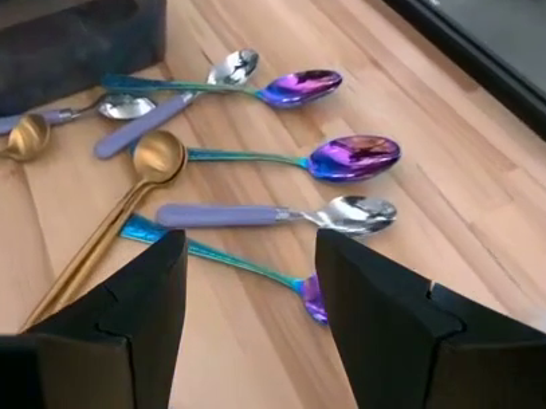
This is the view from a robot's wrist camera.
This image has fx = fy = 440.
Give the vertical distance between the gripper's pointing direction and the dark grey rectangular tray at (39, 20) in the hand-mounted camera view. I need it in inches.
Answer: up: 1.7
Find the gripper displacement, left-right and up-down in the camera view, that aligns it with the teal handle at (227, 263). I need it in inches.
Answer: left: 0.2; down: 4.3
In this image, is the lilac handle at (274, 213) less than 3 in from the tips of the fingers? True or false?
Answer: false
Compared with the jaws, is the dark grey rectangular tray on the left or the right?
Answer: left
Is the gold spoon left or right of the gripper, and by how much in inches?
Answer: left: 3.6
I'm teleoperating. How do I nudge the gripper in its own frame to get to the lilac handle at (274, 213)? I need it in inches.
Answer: right: 1.2; down: 3.4; forward: 7.5
